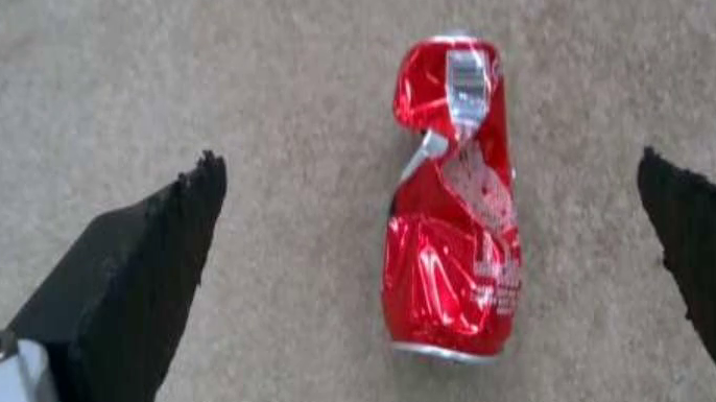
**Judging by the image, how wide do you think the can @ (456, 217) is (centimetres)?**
5.7 centimetres

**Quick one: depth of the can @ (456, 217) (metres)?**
0.220 metres

